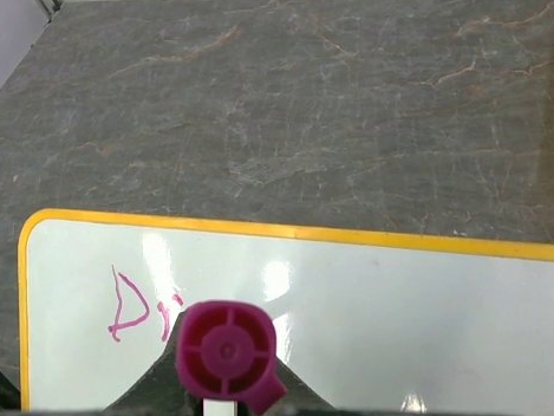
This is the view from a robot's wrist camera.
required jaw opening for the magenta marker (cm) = 1.5
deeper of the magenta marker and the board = board
